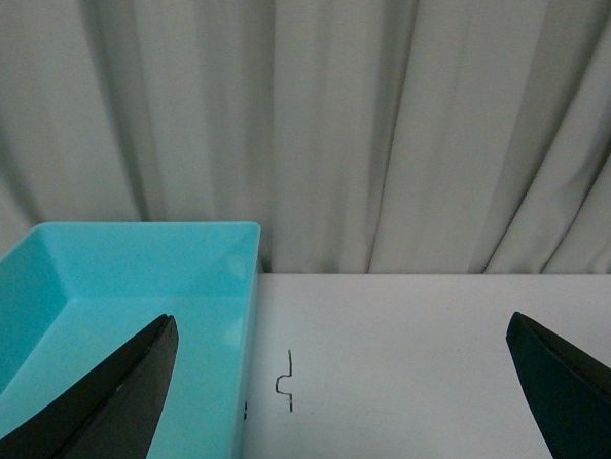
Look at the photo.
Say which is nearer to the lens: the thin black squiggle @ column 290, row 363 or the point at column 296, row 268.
Pretty sure it's the thin black squiggle @ column 290, row 363.
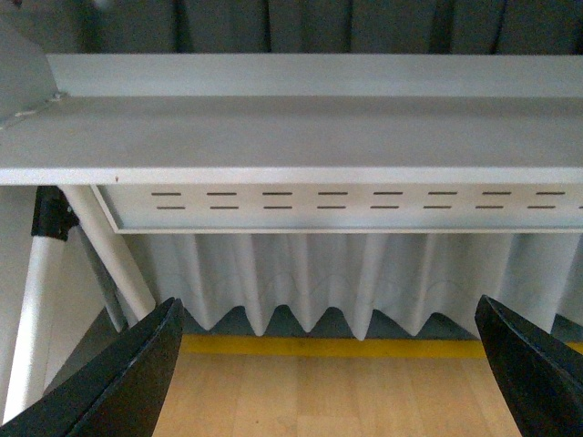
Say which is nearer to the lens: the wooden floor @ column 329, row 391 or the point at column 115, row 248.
Pretty sure it's the point at column 115, row 248.
